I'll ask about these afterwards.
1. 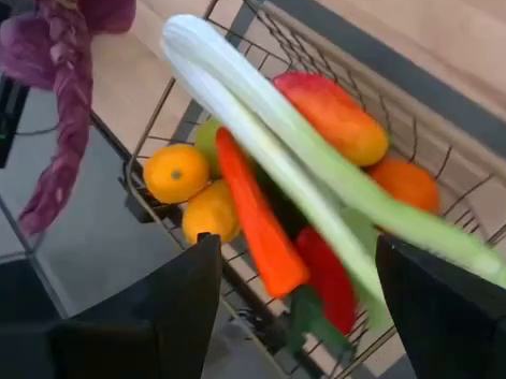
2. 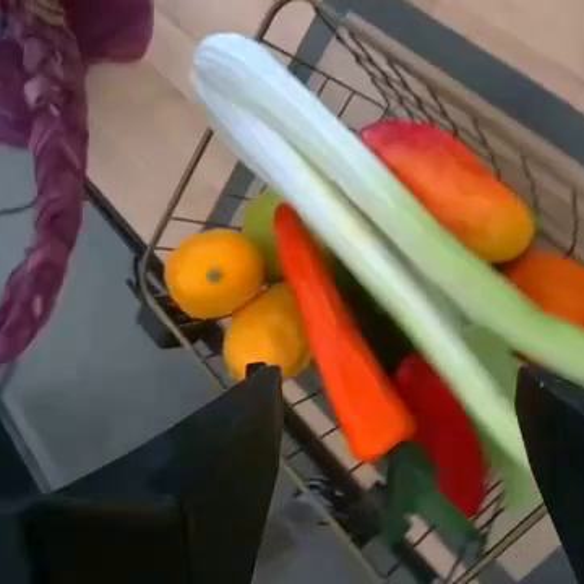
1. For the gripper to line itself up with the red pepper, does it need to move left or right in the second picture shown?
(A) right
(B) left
(A) right
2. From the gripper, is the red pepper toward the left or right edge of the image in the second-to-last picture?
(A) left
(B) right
(B) right
